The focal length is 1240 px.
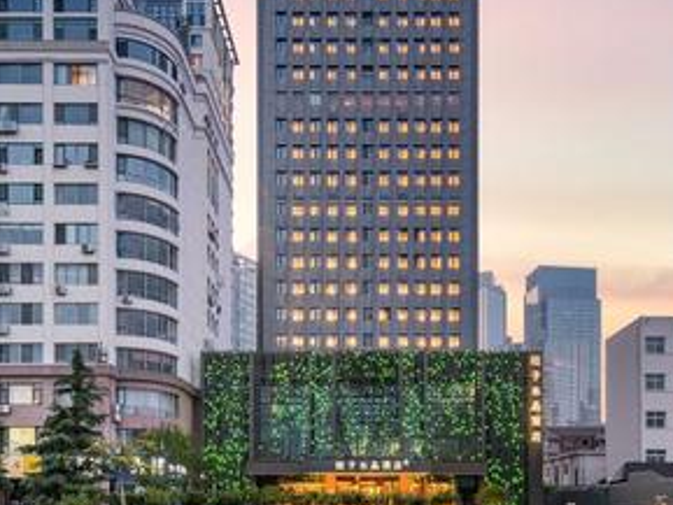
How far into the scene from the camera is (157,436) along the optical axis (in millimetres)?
79068

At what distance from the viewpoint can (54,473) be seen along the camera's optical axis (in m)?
61.8

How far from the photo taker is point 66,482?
6135 cm

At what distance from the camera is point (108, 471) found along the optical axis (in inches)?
2596

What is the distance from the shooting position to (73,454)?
204 feet

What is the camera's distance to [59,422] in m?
62.4

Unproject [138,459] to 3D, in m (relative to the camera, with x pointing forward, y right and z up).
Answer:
(75.43, -11.83, -12.37)

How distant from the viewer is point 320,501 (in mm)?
71031

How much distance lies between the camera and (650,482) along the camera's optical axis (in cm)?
7932

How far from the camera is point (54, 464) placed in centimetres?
6189

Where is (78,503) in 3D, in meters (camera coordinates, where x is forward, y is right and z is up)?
(59.83, -12.22, -11.87)
